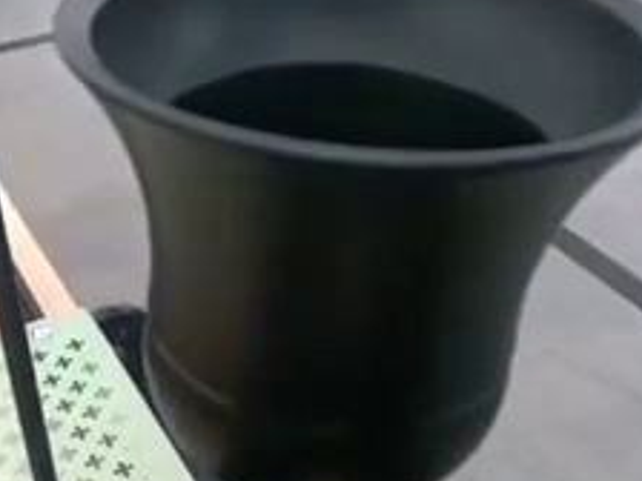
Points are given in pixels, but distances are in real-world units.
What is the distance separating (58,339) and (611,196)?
2.126 meters

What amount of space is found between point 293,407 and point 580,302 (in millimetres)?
2016

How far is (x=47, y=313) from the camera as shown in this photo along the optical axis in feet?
1.874

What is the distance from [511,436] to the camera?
5.539ft

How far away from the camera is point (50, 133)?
2463 mm

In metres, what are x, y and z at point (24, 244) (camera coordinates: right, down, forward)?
(-0.210, 0.002, 0.641)

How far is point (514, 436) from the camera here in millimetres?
1689

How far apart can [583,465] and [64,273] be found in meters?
1.099

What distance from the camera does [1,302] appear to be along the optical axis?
0.177 m

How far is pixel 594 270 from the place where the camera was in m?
2.107

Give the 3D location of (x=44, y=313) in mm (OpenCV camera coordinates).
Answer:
(-174, 45, 570)

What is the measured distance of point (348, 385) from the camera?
0.216ft

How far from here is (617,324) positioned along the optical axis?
1.956m

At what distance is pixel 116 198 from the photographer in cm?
222.1

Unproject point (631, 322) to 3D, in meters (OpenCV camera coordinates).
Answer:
(0.609, 0.169, 1.967)
